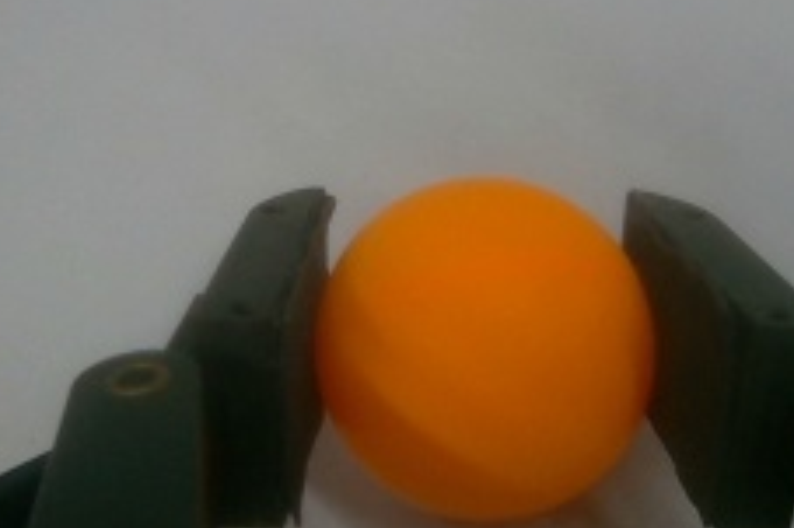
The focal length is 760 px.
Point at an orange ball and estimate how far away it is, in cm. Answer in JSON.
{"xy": [484, 323], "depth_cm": 7.3}
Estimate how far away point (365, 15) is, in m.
0.154
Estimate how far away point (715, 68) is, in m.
0.146
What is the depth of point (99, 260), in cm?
12.7
